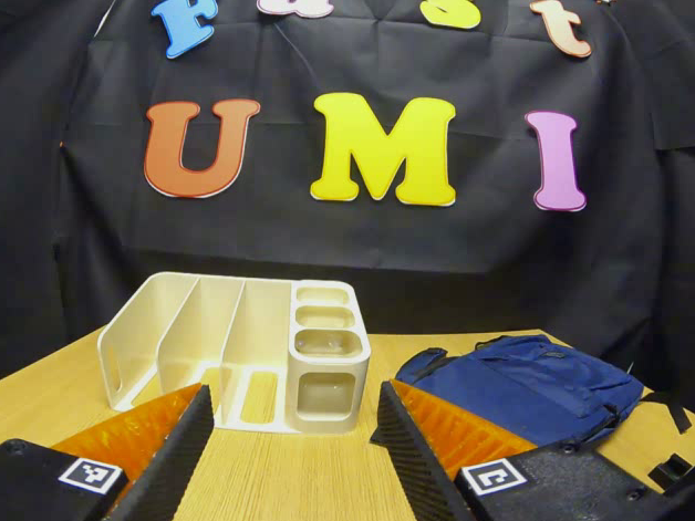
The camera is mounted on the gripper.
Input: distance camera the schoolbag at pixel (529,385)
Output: From the viewpoint of this photo, the schoolbag at pixel (529,385) is 500 mm away.
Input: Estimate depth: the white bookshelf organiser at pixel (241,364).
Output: From the viewpoint of this photo, the white bookshelf organiser at pixel (241,364) is 606 mm away.
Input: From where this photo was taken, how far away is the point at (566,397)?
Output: In camera coordinates, the point at (566,397) has a depth of 451 mm.
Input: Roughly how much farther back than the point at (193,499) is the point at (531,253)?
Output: From the camera, the point at (531,253) is more distant than the point at (193,499) by 593 mm.
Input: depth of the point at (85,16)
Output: Relative to the camera, the point at (85,16) sits at a depth of 642 mm.
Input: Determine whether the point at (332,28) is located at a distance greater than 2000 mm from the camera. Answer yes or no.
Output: no
